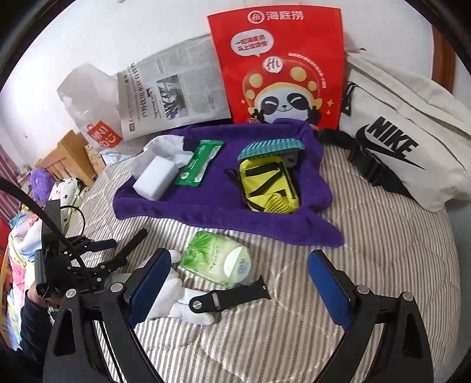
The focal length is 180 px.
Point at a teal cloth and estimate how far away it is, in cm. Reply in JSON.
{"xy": [271, 147], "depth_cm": 23.6}
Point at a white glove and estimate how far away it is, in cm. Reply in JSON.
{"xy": [174, 298], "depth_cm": 18.8}
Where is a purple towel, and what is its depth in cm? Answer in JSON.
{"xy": [212, 200], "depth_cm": 28.6}
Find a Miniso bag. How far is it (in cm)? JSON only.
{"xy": [94, 124], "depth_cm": 30.4}
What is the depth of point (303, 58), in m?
0.223
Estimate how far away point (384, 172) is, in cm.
22.1
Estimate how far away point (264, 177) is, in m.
0.268
